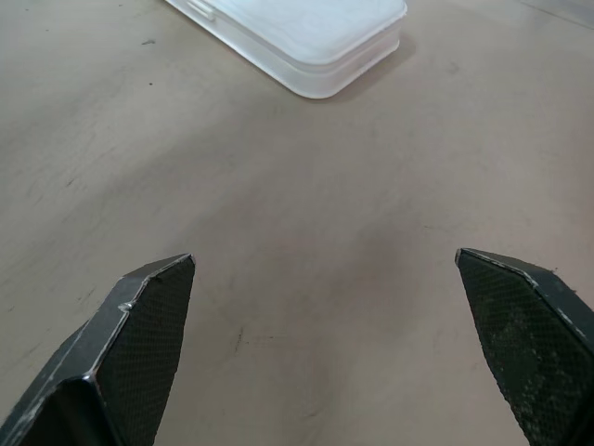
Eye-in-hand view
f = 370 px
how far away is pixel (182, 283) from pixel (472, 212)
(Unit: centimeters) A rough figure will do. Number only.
13
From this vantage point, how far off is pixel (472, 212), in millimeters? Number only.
160
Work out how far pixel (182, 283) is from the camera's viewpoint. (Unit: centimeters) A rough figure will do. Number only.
9
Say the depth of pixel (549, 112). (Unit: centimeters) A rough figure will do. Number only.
20
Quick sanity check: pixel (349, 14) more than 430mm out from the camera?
no
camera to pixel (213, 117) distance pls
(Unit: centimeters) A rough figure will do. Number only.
18
